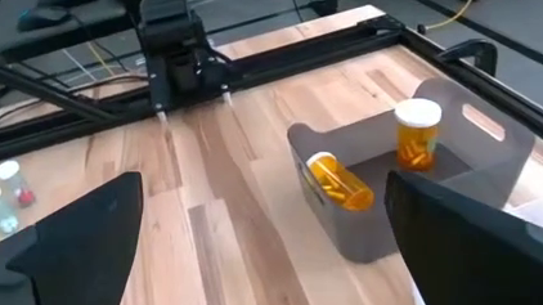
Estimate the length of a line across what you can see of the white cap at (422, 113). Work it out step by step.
Physical span ≈ 4.5 cm
Edges: (395, 113), (440, 113)
Span in pixels = 440 − 395 = 45 px
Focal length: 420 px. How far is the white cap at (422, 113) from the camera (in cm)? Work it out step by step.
Depth = focal length × physical span / span in pixels = 420 × 4.5 / 45 = 42.0 cm
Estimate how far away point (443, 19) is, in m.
2.580
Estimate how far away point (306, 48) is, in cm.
73.3
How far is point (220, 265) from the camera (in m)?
0.418
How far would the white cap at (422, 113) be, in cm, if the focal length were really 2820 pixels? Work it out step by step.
Depth = focal length × physical span / span in pixels = 2820 × 4.5 / 45 = 282.0 cm
